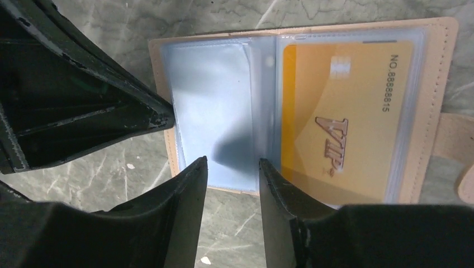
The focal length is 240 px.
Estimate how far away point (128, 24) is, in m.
0.160
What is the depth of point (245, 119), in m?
0.149
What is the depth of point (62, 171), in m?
0.255
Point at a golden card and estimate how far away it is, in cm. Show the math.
Position in the image: (346, 77)
Edges: (282, 121), (398, 123)
Size in the image = √((398 − 282)² + (123 − 121)²) = 116 px
Real size ≈ 5.8 cm
Depth = focal length × real size / size in the image = 240 × 5.8 / 116 = 12.0 cm
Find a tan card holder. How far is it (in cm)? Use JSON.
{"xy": [451, 145], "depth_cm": 11.5}
